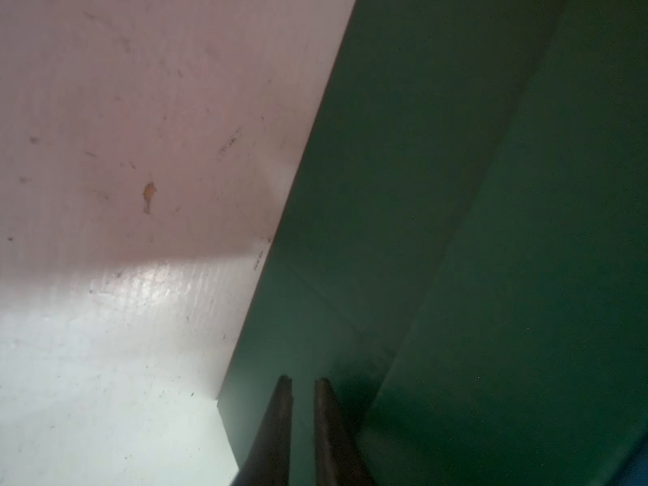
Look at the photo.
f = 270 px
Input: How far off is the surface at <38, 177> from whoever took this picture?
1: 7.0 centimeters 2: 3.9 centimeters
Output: 1
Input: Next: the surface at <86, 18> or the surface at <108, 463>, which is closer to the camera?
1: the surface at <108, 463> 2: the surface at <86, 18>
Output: 2
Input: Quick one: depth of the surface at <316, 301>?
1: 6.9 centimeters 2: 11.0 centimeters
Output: 2
